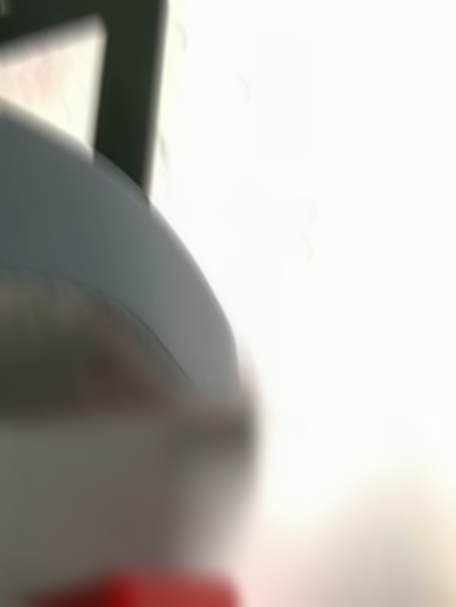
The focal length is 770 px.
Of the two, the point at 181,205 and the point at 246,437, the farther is the point at 181,205.
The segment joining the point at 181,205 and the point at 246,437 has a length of 5.7 cm.
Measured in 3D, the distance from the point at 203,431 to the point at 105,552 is 3.4 cm.
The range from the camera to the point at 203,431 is 15.8 cm.
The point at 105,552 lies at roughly 15.8 cm from the camera.
